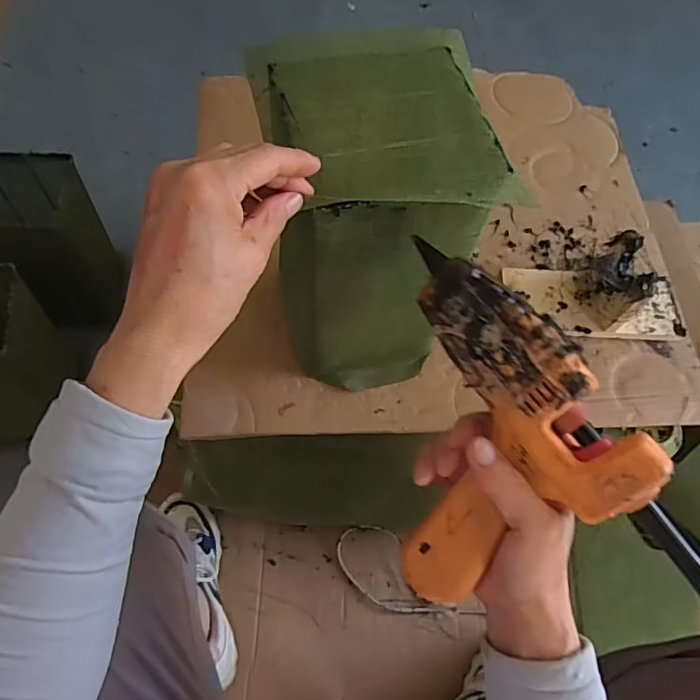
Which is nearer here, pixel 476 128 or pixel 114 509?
pixel 114 509

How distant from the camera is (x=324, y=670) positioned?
0.704m

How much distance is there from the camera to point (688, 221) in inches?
46.10

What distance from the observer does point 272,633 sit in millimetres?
719

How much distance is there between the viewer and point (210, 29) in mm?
1358

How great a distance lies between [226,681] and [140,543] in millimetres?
433

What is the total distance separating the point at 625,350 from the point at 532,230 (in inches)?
7.20

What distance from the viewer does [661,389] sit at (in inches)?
22.23

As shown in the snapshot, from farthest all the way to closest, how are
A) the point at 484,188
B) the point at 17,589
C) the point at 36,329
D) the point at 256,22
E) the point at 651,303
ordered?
the point at 256,22 > the point at 36,329 > the point at 651,303 > the point at 484,188 > the point at 17,589

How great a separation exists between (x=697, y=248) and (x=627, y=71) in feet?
2.186

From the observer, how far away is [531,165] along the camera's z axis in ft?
2.318

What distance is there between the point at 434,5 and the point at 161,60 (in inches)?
30.35

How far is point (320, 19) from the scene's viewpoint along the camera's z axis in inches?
56.30

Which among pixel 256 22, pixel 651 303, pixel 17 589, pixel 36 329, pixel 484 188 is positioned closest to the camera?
pixel 17 589

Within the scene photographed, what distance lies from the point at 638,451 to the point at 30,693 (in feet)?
1.012

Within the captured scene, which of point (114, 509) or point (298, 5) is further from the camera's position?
point (298, 5)

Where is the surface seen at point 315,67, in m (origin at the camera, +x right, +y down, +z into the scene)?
(-0.025, -0.204, 0.387)

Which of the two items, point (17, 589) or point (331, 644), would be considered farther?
point (331, 644)

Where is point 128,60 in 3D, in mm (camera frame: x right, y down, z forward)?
(-535, -699, 1286)

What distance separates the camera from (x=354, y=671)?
0.708 metres

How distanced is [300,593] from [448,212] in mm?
601

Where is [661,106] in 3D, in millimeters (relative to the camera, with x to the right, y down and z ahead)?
(816, -636, 1407)

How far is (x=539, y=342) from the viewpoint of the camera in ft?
0.908
